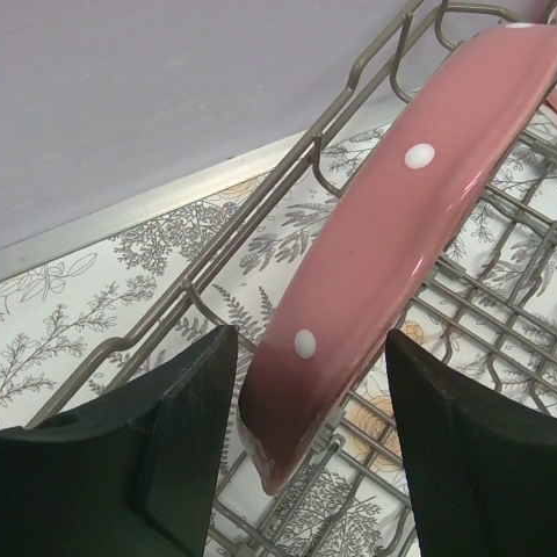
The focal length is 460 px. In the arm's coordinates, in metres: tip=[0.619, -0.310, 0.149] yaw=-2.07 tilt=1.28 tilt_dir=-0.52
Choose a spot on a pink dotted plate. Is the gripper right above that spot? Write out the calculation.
Pink dotted plate: at (414, 222)
Spot straight below the gripper: (308, 337)
Offset right in the image ~ 0.017 m
Offset up in the image ~ 0.005 m
Image right, in the arm's axes = (cos(yaw), sin(yaw)) = (cos(-2.07), sin(-2.07)) = (-0.479, -0.878)
Image up, in the arm's axes = (-sin(yaw), cos(yaw)) = (0.878, -0.479)
Move = offset right * image right + offset up * image up = 0.017 * (-0.479, -0.878) + 0.005 * (0.878, -0.479) = (-0.004, -0.017) m
Goal = tip + move = (0.619, -0.310) + (-0.004, -0.017) = (0.615, -0.327) m
Length of the move = sqrt((-0.004)**2 + (-0.017)**2) = 0.017 m
Lined up (within 0.02 m)? 0.017 < 0.02, so yes
